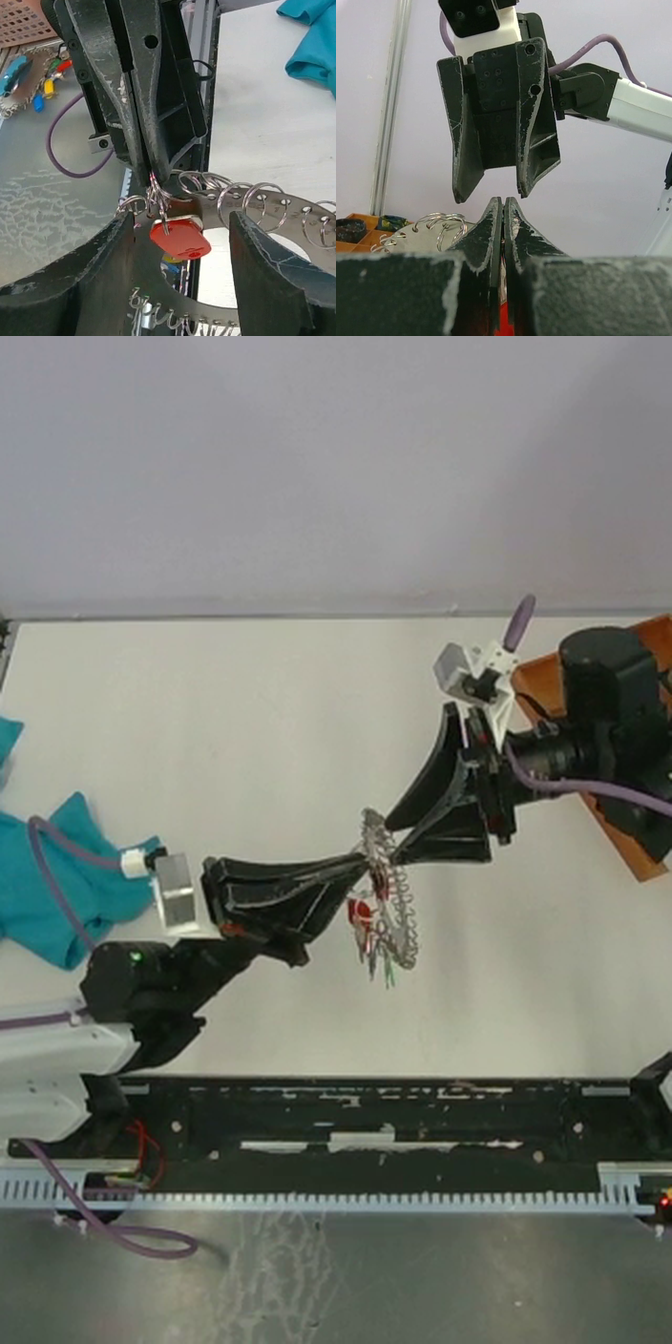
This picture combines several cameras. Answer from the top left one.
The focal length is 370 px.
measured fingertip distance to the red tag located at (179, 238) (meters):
0.03
